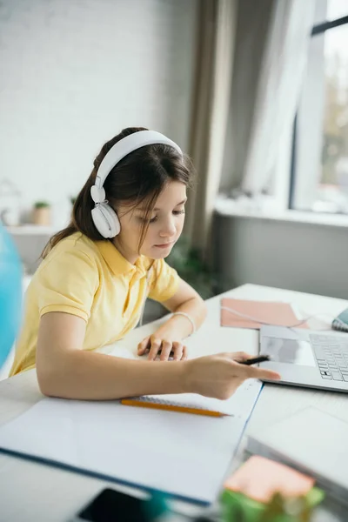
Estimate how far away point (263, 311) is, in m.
1.221
